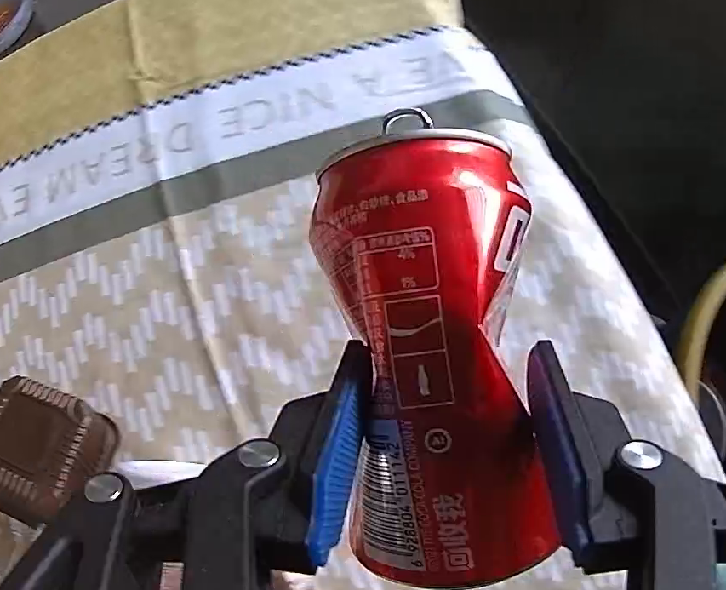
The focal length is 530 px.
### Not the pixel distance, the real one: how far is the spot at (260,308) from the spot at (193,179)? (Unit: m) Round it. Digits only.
0.08

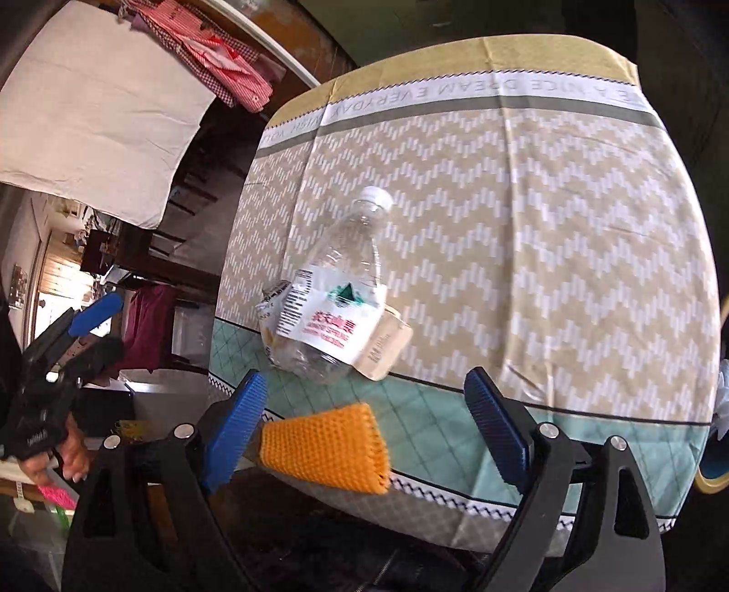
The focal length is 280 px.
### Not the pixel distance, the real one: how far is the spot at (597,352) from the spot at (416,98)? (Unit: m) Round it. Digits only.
0.32

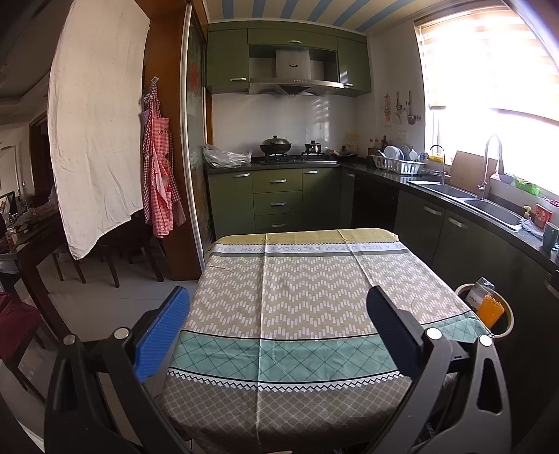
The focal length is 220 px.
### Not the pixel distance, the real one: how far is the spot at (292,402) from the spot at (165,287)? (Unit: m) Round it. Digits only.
1.56

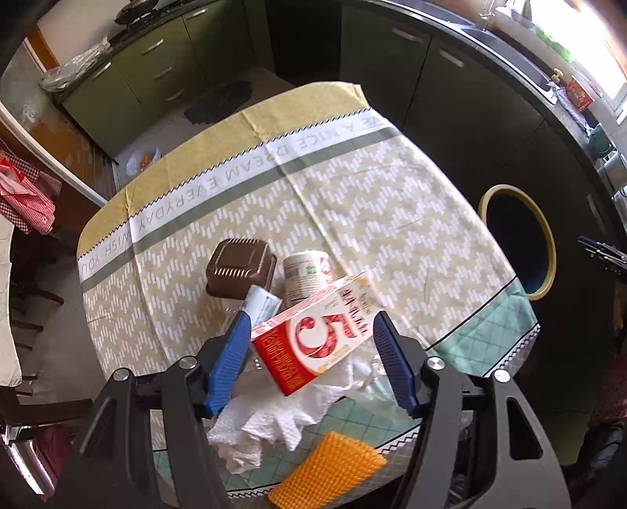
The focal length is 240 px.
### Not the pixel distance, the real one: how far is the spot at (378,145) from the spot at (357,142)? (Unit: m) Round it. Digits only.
0.03

